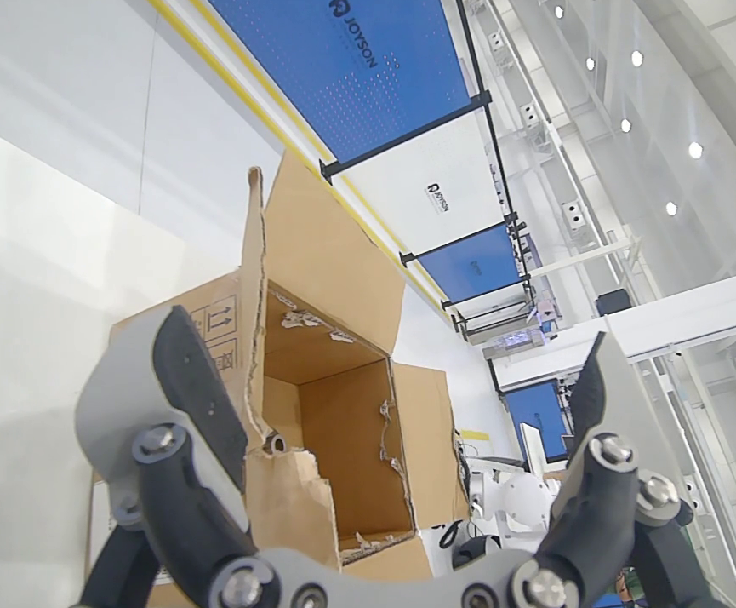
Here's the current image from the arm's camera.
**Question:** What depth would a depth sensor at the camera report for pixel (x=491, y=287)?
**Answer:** Looks like 4.52 m.

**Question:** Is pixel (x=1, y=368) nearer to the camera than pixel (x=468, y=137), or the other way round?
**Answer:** Pixel (x=1, y=368) sits closer.

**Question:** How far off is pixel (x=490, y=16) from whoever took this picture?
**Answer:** Somewhere near 8.55 m.

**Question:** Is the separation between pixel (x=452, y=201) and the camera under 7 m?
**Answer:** Yep.

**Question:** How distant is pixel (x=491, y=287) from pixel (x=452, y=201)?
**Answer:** They're about 1.70 m apart.

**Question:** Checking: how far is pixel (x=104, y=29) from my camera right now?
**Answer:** I'd say 1.40 m.

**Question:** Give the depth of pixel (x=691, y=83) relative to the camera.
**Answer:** Roughly 6.55 m from the viewpoint.

